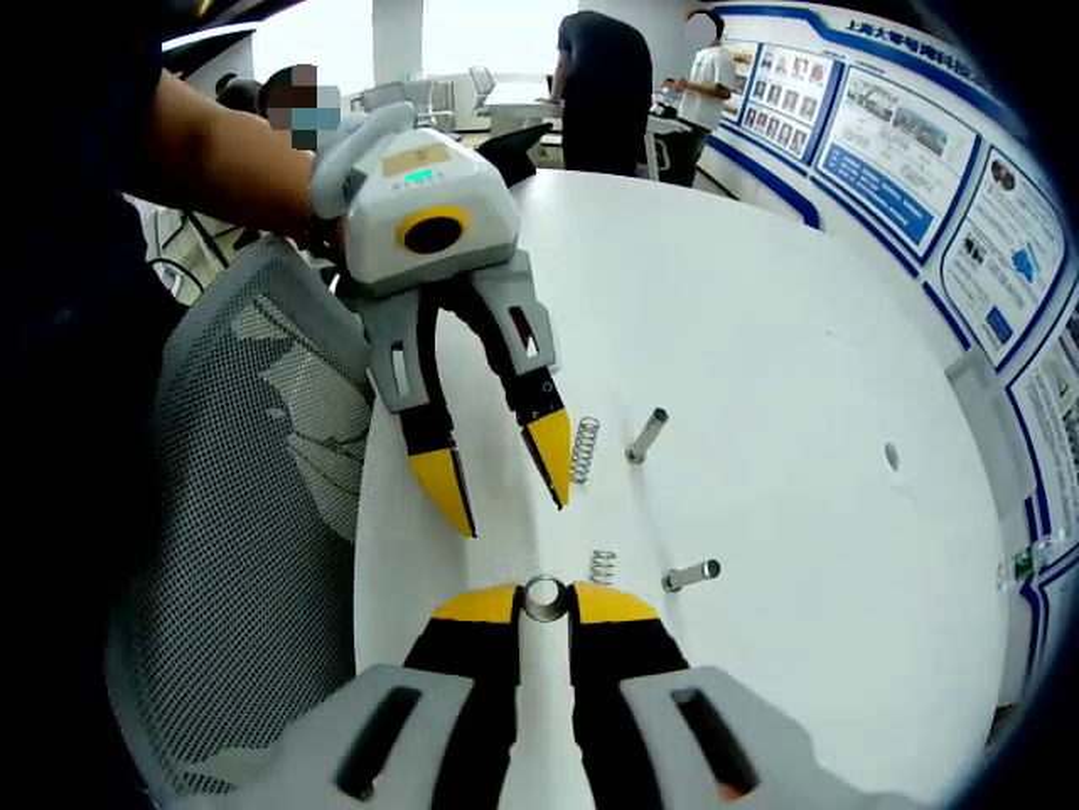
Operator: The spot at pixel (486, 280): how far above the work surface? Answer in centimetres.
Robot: Its height is 13.8cm.
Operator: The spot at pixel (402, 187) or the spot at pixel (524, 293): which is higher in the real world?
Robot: The spot at pixel (402, 187) is higher.
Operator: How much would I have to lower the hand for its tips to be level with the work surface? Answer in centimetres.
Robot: The drop is 10.4cm.
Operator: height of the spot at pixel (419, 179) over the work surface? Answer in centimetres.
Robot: Its height is 20.1cm.
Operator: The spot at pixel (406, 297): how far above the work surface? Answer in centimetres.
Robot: It's 13.6cm up.
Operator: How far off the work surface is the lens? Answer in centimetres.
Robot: It's 24.2cm up.
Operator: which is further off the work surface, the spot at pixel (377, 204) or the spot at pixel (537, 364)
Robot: The spot at pixel (377, 204) is higher.
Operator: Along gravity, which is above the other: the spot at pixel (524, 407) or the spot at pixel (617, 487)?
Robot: The spot at pixel (524, 407) is higher.
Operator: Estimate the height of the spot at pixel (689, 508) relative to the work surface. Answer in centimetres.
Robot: Its height is 0.0cm.
